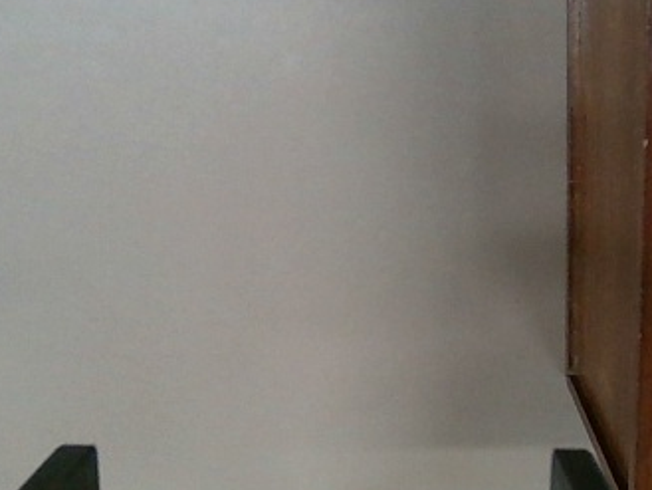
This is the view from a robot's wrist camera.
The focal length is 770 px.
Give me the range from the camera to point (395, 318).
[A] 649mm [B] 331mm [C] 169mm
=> [A] 649mm
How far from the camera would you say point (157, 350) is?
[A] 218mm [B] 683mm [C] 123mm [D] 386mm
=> [B] 683mm
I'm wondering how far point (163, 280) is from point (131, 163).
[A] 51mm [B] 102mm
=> [B] 102mm
